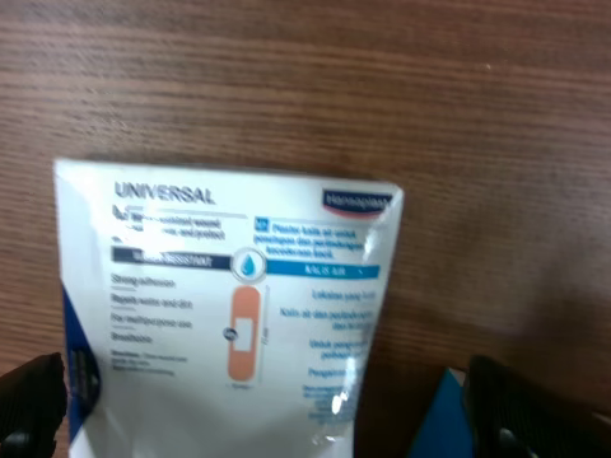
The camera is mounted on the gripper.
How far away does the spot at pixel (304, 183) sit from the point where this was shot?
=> 9.4 centimetres
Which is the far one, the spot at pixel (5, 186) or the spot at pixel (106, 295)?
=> the spot at pixel (5, 186)
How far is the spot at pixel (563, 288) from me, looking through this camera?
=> 15.0 centimetres
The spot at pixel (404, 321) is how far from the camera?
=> 14.7 centimetres
